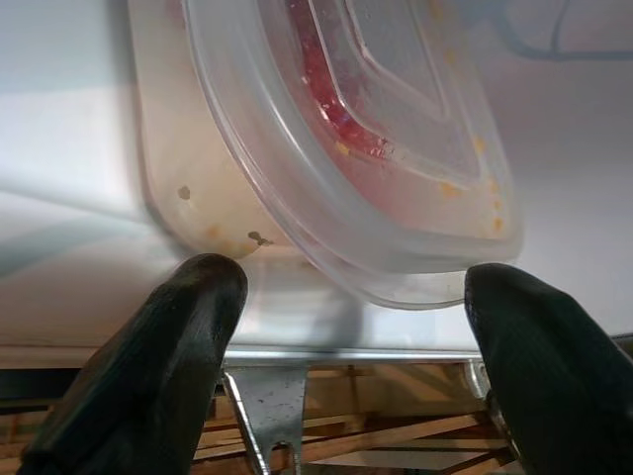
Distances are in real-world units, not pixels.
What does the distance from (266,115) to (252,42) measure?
0.016m

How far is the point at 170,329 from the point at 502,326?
0.208 ft

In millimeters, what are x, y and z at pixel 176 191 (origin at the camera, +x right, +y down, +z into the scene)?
(-40, -13, 111)

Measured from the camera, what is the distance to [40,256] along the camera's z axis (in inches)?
3.40

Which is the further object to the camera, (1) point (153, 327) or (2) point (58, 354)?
(2) point (58, 354)

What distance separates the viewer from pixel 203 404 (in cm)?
8.0

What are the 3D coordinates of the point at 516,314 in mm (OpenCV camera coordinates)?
(38, 15, 77)

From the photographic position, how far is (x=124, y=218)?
10.3 cm

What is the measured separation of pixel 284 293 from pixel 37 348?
0.213ft

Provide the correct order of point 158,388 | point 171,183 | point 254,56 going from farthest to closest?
point 171,183 → point 254,56 → point 158,388

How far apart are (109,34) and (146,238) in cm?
5.8

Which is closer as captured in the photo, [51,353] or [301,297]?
[51,353]

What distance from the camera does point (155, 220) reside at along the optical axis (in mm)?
110

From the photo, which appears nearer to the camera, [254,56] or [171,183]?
[254,56]

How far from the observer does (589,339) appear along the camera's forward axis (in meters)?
0.064

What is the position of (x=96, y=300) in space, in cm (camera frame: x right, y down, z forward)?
(-5.1, 1.4, 9.2)

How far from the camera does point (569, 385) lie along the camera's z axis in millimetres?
62

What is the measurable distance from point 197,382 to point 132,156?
6.5 cm

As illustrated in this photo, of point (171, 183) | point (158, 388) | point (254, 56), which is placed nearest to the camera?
point (158, 388)

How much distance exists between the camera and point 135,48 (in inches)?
4.39

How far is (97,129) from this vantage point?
104 millimetres

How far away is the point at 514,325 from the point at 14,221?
0.105 metres

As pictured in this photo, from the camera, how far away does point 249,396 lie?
0.122 m
